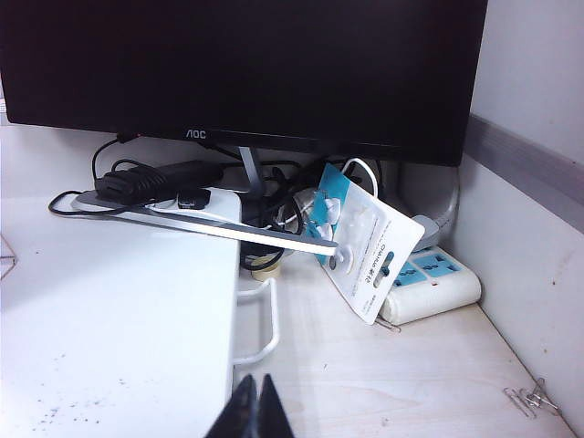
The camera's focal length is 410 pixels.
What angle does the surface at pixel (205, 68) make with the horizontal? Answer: 89°
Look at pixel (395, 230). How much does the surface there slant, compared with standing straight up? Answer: 18°
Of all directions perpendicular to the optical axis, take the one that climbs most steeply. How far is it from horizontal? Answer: 64°
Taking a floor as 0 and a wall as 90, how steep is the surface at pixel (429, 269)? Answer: 2°
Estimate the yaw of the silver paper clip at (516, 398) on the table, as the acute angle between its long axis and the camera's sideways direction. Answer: 73°
